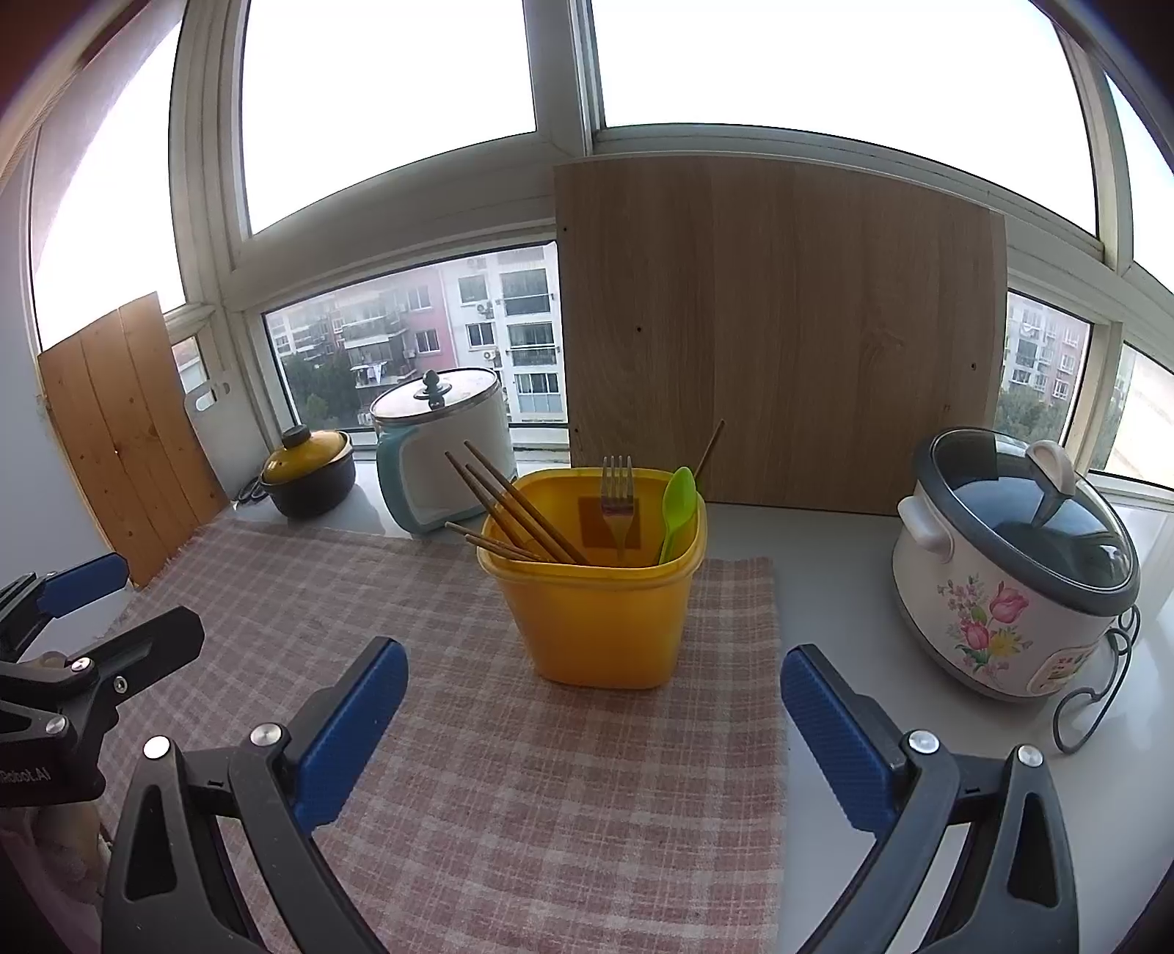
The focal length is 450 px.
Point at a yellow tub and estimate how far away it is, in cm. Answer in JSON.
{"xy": [605, 627], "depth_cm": 28.6}
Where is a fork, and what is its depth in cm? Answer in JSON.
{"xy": [617, 488], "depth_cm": 33.3}
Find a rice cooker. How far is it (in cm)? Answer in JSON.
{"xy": [425, 419], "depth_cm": 46.7}
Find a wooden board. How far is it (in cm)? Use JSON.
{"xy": [825, 310], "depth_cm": 40.7}
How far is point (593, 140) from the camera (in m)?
0.425
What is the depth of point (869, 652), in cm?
33.8
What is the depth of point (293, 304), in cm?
65.5
